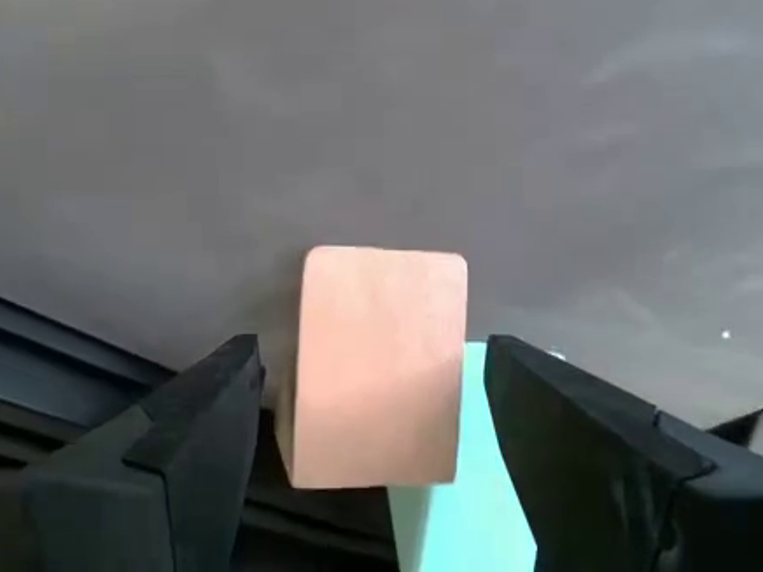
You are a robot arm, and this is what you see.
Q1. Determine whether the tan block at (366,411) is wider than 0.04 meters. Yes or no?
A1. no

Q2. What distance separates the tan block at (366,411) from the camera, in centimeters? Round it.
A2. 10 centimeters

